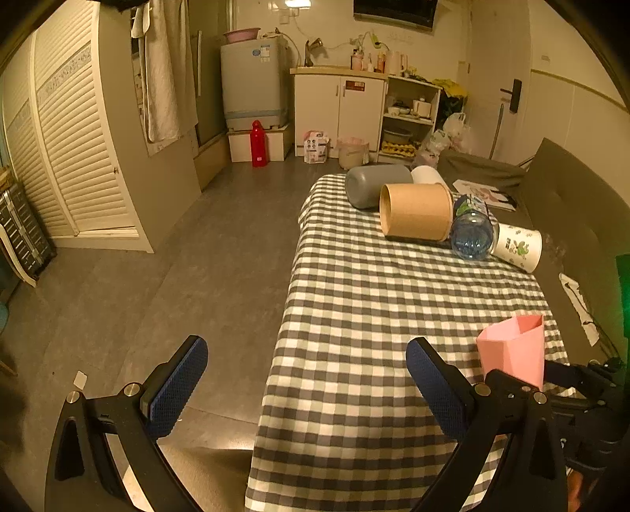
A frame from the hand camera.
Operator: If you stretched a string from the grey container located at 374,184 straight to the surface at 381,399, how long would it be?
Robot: 29.4 centimetres
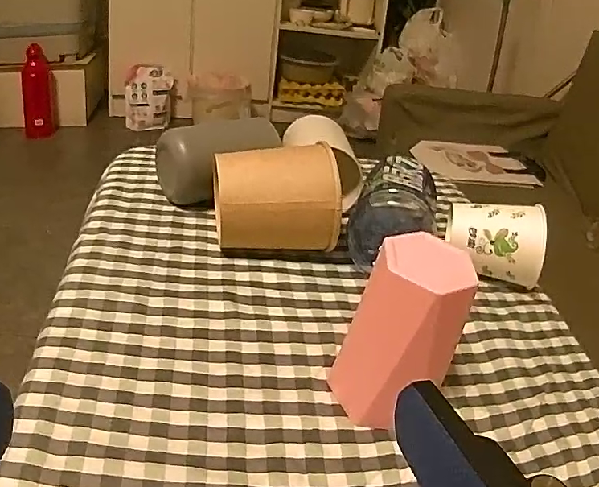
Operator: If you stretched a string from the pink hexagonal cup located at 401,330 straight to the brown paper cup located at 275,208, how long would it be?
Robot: 15.3 centimetres
